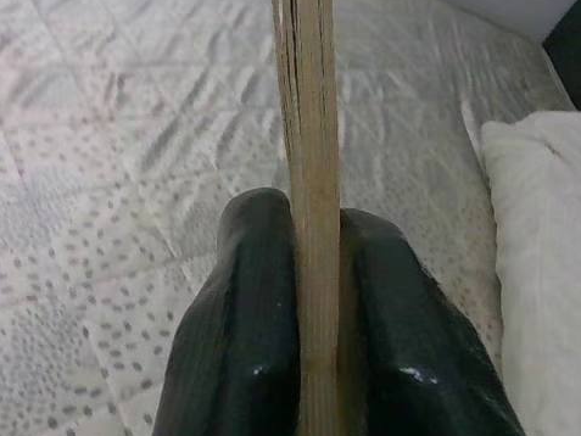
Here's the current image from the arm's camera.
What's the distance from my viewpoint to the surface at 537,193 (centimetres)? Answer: Approx. 63.1 centimetres
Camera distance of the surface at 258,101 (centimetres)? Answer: Approx. 69.6 centimetres
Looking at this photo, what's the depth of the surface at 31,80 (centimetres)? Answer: Approx. 55.1 centimetres
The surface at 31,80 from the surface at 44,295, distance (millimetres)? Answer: Approx. 280 millimetres
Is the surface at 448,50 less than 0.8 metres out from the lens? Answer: No
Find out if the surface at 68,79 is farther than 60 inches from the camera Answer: No
